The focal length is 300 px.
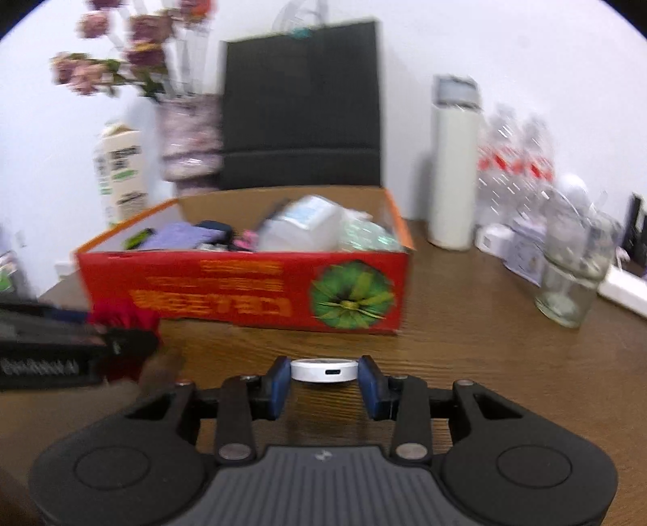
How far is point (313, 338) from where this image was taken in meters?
0.227

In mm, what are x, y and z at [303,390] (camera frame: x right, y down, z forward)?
(-13, 61, 182)

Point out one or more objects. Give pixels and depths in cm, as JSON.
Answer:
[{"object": "white round disc", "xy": [323, 370], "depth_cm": 13.8}, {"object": "brown table", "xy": [464, 323], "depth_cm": 23.6}, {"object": "box", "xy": [242, 291], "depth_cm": 21.8}]

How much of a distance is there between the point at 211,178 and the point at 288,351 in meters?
0.383

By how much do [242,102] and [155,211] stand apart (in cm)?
20.6

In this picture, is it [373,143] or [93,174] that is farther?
[93,174]

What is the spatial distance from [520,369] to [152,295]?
12.07 inches

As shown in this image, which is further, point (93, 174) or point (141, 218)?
point (93, 174)

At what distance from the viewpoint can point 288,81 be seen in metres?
0.352

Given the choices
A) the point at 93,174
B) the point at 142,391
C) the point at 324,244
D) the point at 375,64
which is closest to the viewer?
the point at 142,391

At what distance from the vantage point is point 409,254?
0.191m

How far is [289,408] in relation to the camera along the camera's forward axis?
0.560ft

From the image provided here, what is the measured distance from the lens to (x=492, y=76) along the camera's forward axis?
0.347 meters

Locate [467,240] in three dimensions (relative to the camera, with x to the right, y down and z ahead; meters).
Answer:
(0.194, -0.071, 0.373)

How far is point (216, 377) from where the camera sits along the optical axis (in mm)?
191

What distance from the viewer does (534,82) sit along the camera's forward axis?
0.324 meters

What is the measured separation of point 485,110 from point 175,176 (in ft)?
1.742

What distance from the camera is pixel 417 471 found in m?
0.049
